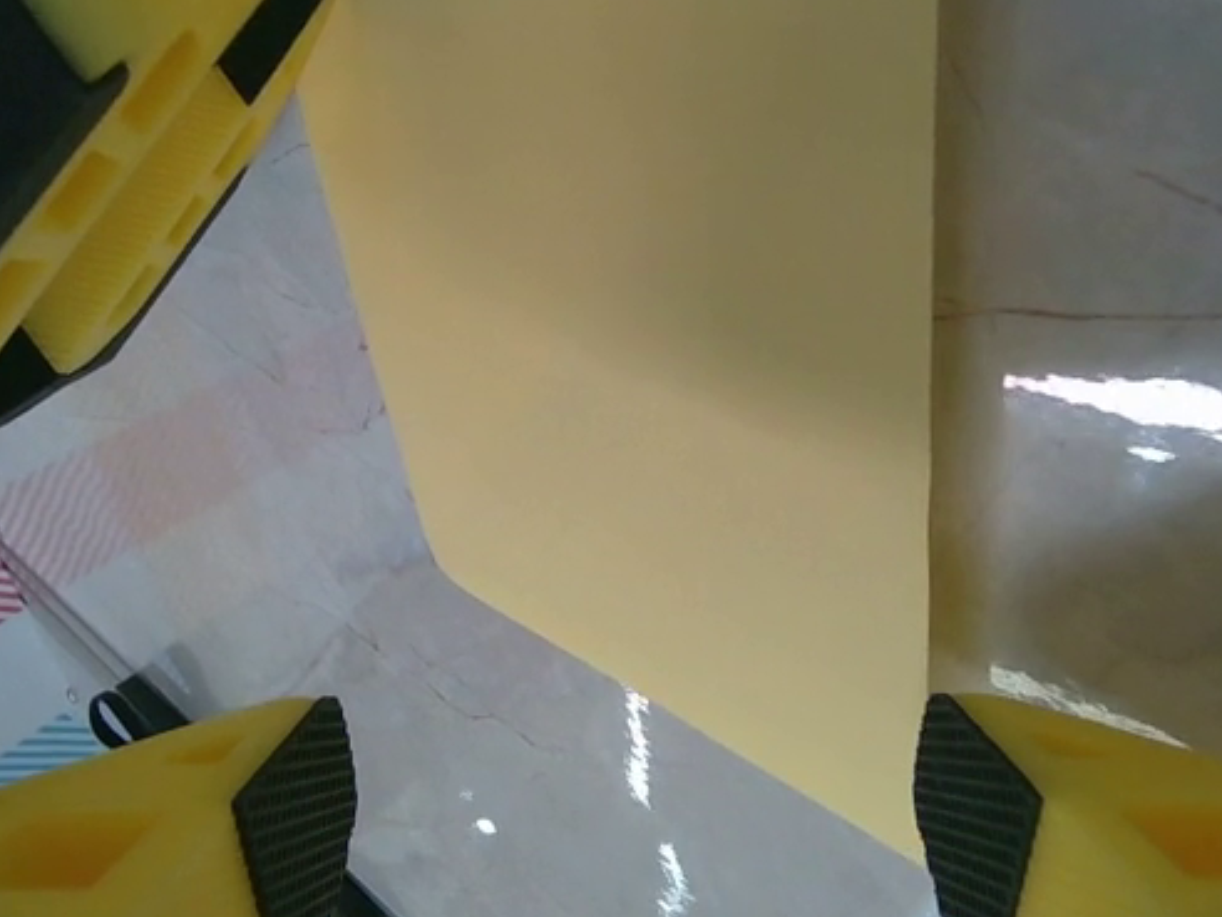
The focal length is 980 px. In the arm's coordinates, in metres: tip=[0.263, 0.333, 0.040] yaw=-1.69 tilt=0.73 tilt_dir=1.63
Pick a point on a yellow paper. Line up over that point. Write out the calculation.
Yellow paper: at (619, 85)
Going straight down, the gripper lands at: (800, 577)
Error right in the picture: about -0.025 m
Error up in the picture: about 0.051 m
Picture right, in the arm's axes = (cos(yaw), sin(yaw)) = (cos(-1.69), sin(-1.69)) = (-0.119, -0.993)
Picture up, in the arm's axes = (-sin(yaw), cos(yaw)) = (0.993, -0.119)
Move = error right * picture right + error up * picture up = -0.025 * (-0.119, -0.993) + 0.051 * (0.993, -0.119) = (0.054, 0.019) m
New position = tip + move = (0.263, 0.333) + (0.054, 0.019) = (0.317, 0.352) m
Distance to move = sqrt(0.054^2 + 0.019^2) = 0.057 m
Already lined up (within 0.02 m)? 0.057 >= 0.02, so no
